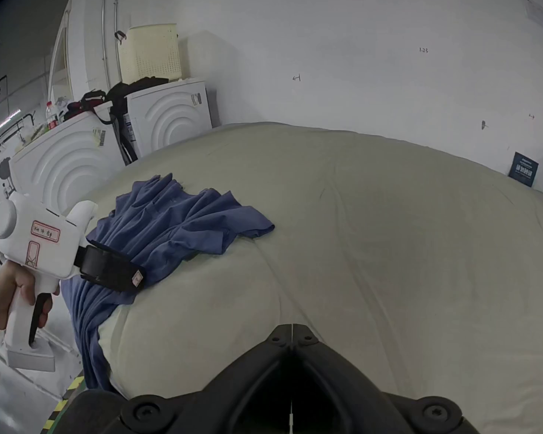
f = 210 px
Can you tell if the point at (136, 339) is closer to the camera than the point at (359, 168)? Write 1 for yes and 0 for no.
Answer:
1
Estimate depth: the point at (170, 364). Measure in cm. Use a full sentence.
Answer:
Looking through the camera, the point at (170, 364) is about 17.4 cm away.
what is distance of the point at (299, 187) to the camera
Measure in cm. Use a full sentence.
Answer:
The camera is separated from the point at (299, 187) by 44.3 cm.
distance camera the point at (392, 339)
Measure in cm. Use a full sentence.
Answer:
From the lens, the point at (392, 339) is about 17.0 cm away.
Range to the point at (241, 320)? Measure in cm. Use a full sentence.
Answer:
Looking through the camera, the point at (241, 320) is about 21.6 cm away.
